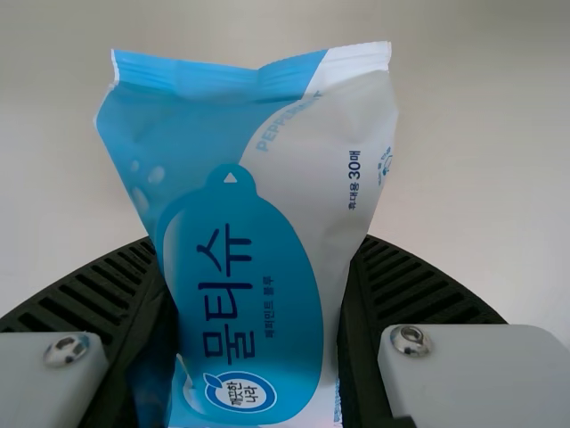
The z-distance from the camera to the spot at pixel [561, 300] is 0.308 m.
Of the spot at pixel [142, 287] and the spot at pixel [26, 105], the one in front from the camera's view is the spot at pixel [142, 287].
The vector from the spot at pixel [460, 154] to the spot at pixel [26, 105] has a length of 0.329 m.
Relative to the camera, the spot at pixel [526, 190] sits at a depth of 0.289 m.
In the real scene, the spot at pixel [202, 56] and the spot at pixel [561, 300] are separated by 0.367 m, point to point.
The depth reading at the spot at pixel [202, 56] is 0.250 m.
